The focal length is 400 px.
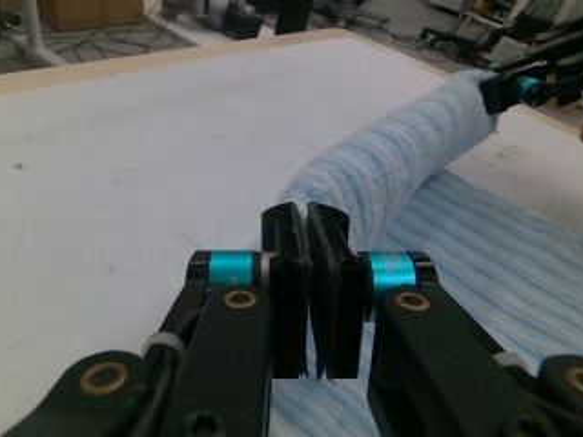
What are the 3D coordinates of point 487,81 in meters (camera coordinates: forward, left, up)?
(0.270, -0.129, 0.091)

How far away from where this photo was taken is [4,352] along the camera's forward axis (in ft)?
0.480

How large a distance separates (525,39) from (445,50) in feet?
1.866

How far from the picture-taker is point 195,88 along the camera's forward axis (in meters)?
0.360

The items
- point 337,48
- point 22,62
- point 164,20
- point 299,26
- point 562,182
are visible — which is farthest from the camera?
point 164,20

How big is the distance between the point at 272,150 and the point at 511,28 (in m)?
3.549

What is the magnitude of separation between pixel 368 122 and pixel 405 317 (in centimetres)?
34.2

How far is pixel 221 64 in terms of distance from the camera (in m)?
0.417

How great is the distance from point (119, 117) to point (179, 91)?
0.234 ft

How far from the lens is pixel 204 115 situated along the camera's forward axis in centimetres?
32.5

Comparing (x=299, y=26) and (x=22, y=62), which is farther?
(x=22, y=62)

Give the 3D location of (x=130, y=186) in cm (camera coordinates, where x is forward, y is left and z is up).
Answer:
(23.7, 10.0, 2.0)

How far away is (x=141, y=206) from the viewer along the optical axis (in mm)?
226

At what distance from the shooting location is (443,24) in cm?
364.1

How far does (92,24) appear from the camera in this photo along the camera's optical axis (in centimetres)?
205.0

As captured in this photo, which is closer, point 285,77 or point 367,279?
point 367,279

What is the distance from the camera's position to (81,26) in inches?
79.25
